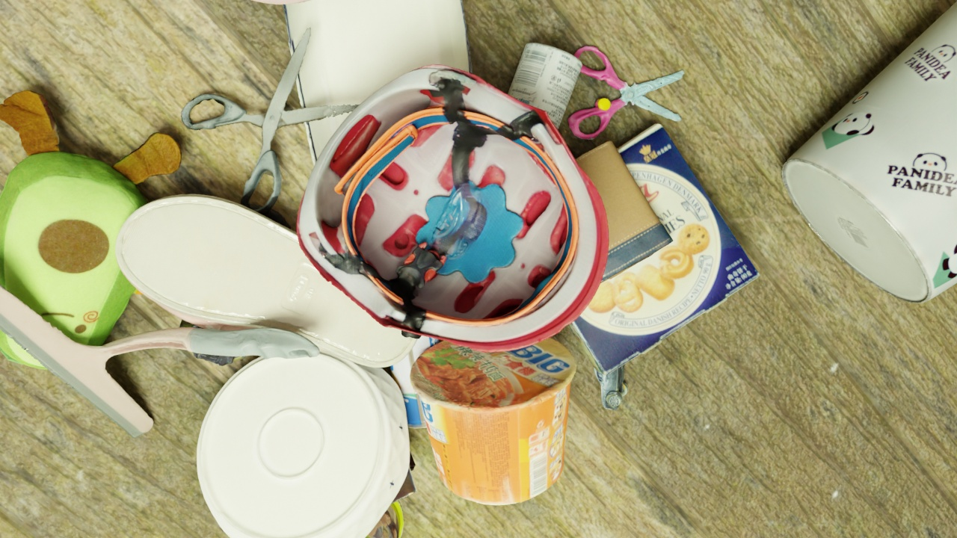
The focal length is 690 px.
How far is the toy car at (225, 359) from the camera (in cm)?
65.7
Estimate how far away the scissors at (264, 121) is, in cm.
62.4
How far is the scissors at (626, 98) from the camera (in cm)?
68.8
